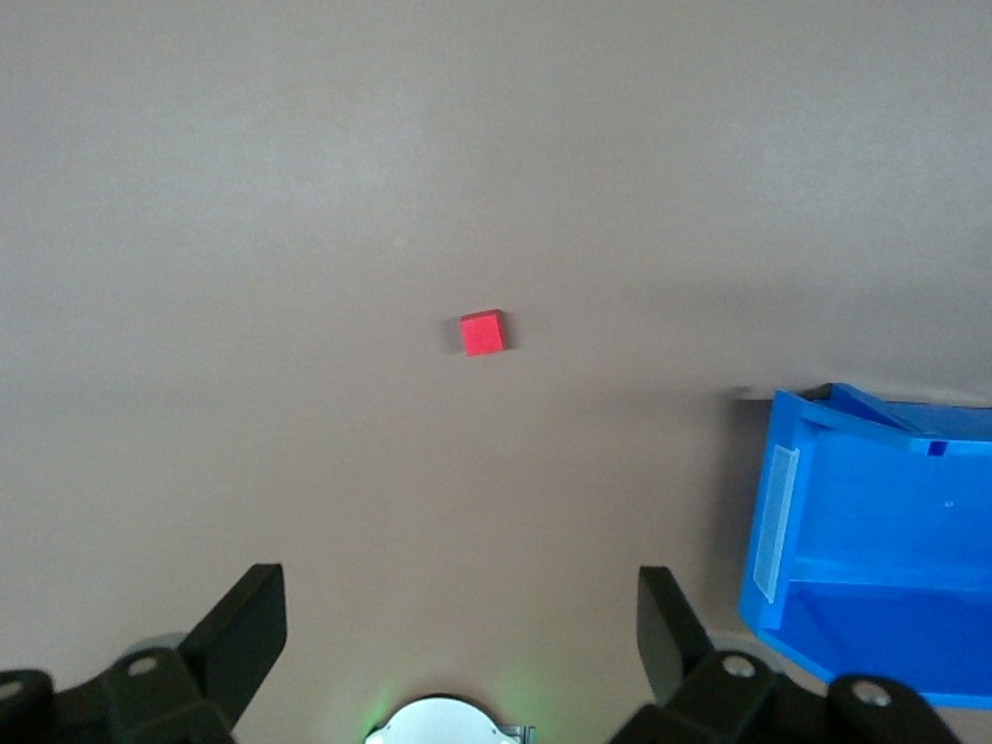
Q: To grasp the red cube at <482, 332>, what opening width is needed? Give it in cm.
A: ~3.9 cm
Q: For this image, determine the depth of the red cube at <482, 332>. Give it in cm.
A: ~55.7 cm
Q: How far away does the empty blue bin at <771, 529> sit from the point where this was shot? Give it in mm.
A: ~558 mm
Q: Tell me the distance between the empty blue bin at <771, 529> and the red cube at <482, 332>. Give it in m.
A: ~0.326 m
